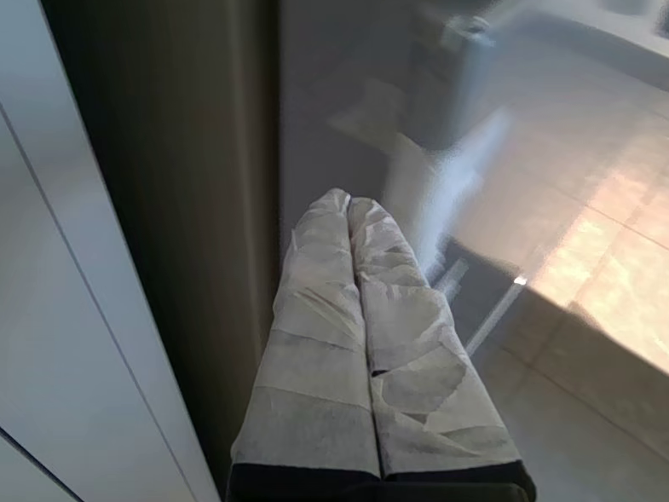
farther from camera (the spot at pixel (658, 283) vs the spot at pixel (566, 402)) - the spot at pixel (658, 283)
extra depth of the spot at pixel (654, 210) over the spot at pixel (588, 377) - 0.3 m
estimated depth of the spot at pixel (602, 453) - 1.2 m
